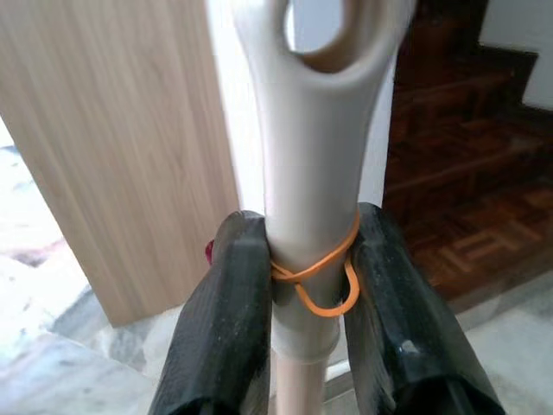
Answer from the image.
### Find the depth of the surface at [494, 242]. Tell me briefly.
The camera sees the surface at [494, 242] at a depth of 0.926 meters.

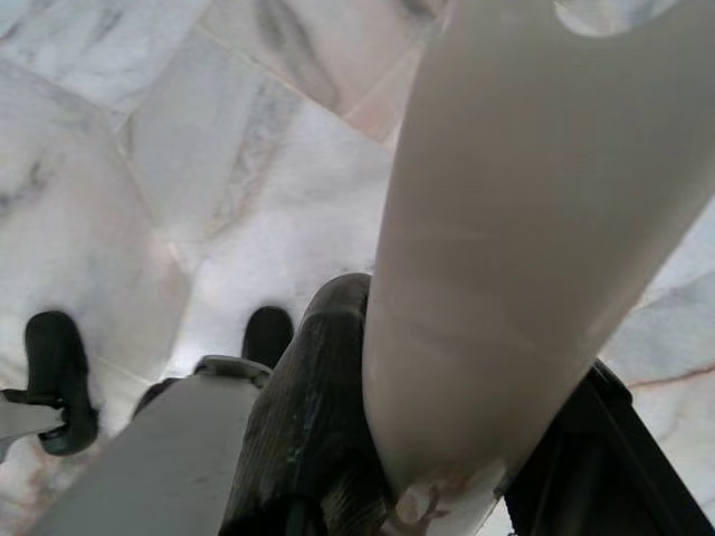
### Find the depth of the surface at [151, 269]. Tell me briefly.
The camera sees the surface at [151, 269] at a depth of 0.647 meters.

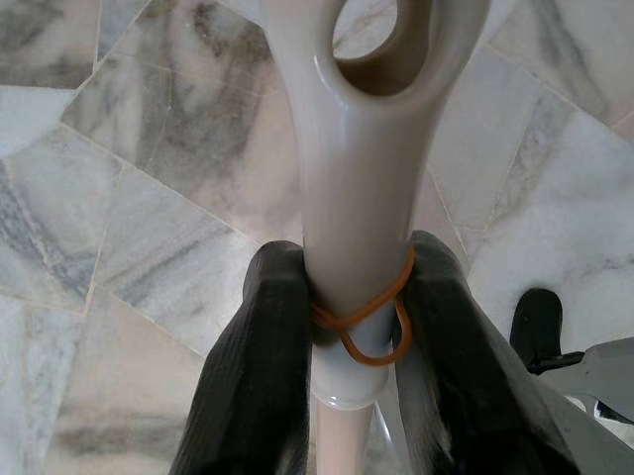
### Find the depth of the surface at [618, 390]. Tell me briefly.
The camera sees the surface at [618, 390] at a depth of 0.414 meters.

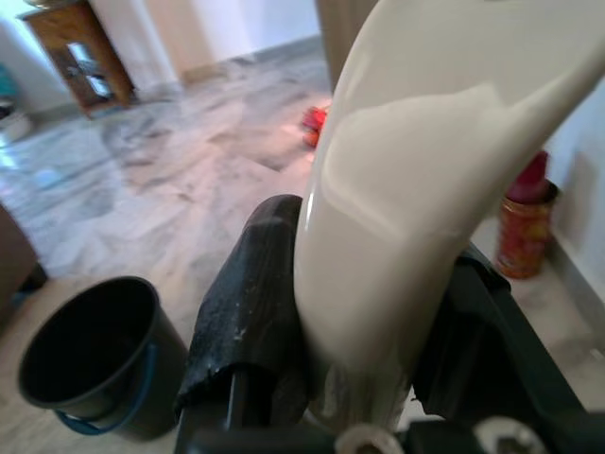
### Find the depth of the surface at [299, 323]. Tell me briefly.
The camera sees the surface at [299, 323] at a depth of 0.070 meters.

